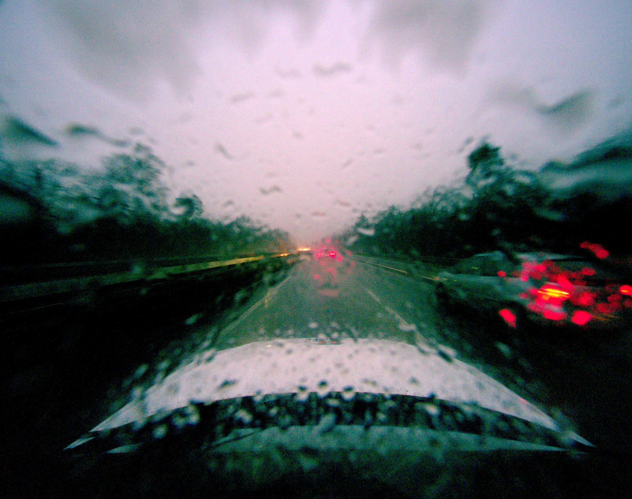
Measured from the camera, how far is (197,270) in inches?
328

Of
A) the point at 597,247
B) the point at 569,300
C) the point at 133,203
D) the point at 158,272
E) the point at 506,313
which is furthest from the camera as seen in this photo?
the point at 133,203

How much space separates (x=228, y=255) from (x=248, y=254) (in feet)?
7.93

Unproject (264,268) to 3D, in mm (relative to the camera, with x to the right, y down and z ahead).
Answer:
(-3169, 1133, 13331)

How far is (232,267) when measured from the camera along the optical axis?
9.60 meters

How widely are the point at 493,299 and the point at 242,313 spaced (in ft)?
17.8

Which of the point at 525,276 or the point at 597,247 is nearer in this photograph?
the point at 597,247

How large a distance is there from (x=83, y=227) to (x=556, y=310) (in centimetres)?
5871

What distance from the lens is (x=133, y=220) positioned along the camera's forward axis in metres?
43.3

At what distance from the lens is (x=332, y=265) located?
22.7 meters

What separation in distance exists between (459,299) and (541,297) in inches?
81.1

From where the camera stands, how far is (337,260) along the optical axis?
22955mm

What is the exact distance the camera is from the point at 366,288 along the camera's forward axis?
8.89 meters

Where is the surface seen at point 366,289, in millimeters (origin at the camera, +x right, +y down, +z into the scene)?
(1713, 1518, 8816)

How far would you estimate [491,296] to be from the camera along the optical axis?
4.50m

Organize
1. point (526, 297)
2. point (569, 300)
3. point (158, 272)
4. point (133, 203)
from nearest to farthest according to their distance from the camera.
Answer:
point (569, 300) < point (526, 297) < point (158, 272) < point (133, 203)

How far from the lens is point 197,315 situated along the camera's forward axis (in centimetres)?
535

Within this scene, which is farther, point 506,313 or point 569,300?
point 506,313

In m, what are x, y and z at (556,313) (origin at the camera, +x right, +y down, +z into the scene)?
(3.26, 0.89, 3.26)

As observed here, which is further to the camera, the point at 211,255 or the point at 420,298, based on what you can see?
the point at 211,255

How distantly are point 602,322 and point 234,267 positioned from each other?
981 cm

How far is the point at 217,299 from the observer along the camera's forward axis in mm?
6679

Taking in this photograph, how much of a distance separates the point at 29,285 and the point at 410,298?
7821mm
